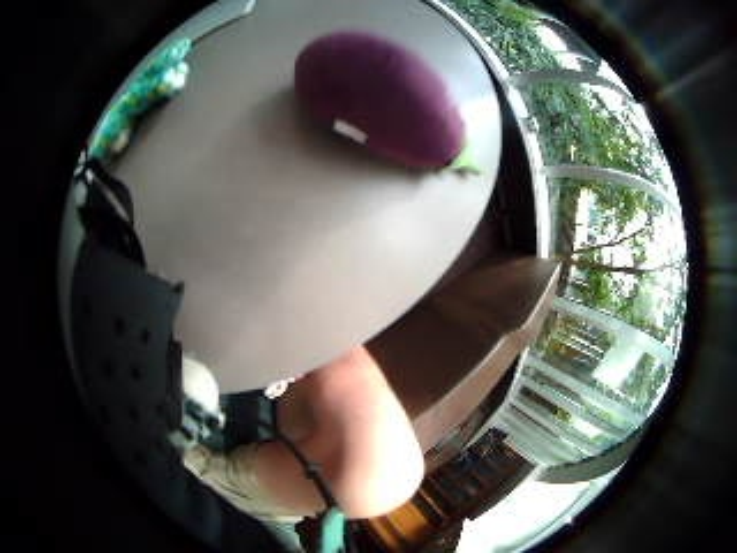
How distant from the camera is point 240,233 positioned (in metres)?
0.120

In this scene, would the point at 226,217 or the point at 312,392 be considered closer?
the point at 226,217

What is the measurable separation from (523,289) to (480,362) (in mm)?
547

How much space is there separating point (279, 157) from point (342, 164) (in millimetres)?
56

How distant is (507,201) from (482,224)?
28.7 cm

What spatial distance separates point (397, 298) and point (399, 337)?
628mm

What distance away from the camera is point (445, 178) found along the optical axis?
7.96 inches

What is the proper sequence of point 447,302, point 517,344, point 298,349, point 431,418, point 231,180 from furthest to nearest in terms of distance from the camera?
point 447,302, point 517,344, point 431,418, point 298,349, point 231,180

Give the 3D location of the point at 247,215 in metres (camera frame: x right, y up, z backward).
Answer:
(-0.104, 0.042, -0.120)

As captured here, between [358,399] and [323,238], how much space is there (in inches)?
6.96

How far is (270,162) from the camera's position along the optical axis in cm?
11.9

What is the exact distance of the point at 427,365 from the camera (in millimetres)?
580

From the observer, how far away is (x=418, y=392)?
48.6 centimetres

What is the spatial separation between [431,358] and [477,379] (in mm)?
195

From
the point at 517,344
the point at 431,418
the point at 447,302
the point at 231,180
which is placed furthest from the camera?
the point at 447,302

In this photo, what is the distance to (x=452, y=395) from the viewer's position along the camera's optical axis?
450mm

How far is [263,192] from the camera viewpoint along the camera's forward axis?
0.122 metres

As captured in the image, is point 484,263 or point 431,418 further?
point 484,263

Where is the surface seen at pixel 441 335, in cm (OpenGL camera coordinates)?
(28.9, -29.9, -69.4)

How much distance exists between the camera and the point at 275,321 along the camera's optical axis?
14.5cm

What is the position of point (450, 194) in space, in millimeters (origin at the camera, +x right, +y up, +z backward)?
(101, 96, -210)

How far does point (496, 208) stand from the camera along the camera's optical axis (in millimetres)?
1094

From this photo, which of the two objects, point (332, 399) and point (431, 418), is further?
point (431, 418)
